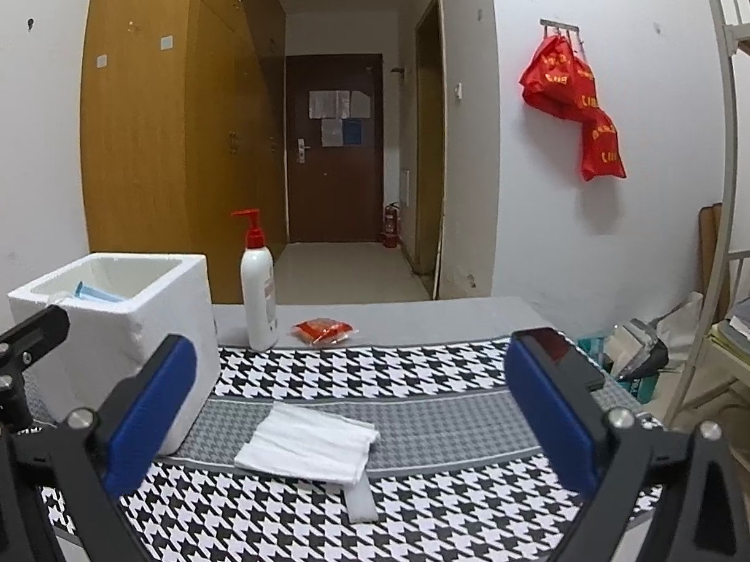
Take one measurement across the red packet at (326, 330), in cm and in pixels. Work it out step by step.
Real span ≈ 9.0 cm
Endpoints: (293, 333), (353, 329)
Span in the image = √((353 − 293)² + (333 − 329)²) = 60 px
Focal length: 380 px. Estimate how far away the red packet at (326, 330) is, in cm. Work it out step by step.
Distance = focal length × real span ÷ span in the image = 380 × 9.0 ÷ 60 = 57.0 cm
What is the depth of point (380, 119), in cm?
382.8
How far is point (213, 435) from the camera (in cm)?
32.7
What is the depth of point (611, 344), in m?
1.367
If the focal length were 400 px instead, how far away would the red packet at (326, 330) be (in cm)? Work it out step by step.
Distance = focal length × real span ÷ span in the image = 400 × 9.0 ÷ 60 = 60.0 cm
